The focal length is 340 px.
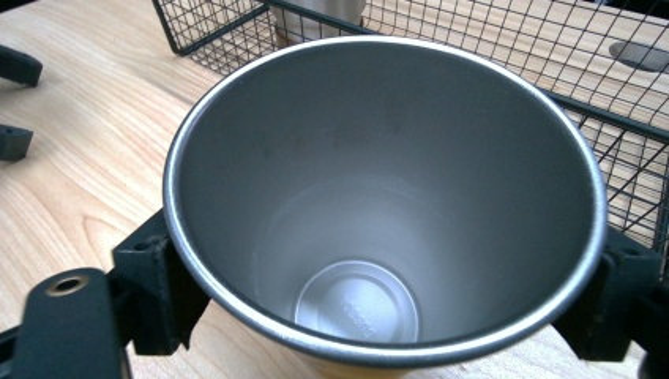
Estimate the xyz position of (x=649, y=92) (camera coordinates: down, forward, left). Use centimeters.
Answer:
(-7.4, 26.0, -24.0)

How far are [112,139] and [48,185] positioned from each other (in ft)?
0.156

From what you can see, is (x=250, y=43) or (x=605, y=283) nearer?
(x=605, y=283)

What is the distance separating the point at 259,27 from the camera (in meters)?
0.331

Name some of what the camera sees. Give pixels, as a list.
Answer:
- empty cup [379,206]

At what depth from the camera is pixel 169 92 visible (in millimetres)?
270

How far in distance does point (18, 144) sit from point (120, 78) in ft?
0.316

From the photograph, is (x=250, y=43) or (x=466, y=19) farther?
(x=466, y=19)

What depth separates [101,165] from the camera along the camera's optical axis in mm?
223

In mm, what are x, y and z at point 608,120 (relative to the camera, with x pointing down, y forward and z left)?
(-25, 124, -100)

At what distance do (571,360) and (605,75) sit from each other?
0.217 meters

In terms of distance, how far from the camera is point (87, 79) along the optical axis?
11.16 inches

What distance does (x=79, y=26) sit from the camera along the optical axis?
0.342 meters

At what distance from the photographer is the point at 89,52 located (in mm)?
310

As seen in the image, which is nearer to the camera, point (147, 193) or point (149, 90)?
point (147, 193)

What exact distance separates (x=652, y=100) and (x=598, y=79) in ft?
0.123

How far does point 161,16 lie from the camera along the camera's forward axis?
0.272 metres

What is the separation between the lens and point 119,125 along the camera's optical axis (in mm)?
247
